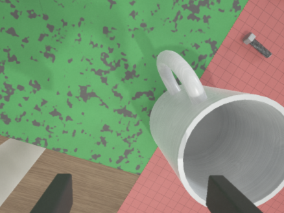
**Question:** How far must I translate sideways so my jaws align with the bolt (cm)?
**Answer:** right by 11.5 cm

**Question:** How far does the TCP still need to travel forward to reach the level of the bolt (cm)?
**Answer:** 11.3 cm

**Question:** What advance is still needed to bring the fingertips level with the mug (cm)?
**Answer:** 10.9 cm

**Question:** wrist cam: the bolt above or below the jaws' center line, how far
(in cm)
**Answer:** up by 7.4 cm

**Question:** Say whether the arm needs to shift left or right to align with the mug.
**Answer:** right

